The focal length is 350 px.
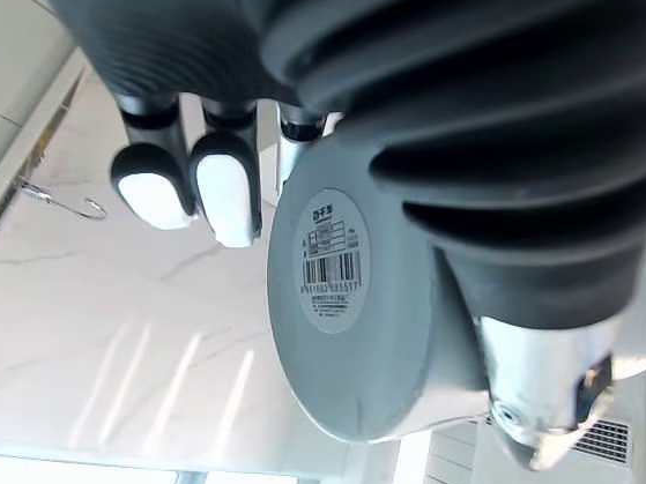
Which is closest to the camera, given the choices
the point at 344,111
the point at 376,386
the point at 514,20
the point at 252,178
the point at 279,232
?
the point at 514,20

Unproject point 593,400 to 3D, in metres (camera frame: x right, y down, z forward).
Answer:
(0.058, 0.034, 0.074)

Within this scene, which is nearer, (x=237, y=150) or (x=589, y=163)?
(x=589, y=163)

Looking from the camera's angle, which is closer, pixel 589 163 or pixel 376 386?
pixel 589 163

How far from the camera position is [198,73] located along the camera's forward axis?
0.07m

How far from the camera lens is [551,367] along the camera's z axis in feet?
0.23

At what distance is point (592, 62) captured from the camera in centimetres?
4.4

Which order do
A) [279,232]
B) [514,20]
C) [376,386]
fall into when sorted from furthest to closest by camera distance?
[279,232], [376,386], [514,20]

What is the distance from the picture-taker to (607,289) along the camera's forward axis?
6.1 centimetres

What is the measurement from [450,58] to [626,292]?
53mm

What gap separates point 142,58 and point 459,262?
0.07 metres

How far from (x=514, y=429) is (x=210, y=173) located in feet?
0.35

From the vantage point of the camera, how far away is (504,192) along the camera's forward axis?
0.05m

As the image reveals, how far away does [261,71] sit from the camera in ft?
0.24

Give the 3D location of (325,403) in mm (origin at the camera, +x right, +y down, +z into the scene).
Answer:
(1, 50, 109)

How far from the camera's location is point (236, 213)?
0.396ft

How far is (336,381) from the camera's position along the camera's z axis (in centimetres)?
10.4

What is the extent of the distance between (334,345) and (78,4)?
96mm

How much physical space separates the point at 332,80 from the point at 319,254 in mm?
59

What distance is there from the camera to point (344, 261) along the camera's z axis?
9.8 centimetres

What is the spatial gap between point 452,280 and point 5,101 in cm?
143.2

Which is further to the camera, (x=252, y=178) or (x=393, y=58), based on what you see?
(x=252, y=178)

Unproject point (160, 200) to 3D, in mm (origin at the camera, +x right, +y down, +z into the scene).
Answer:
(-53, -14, 114)
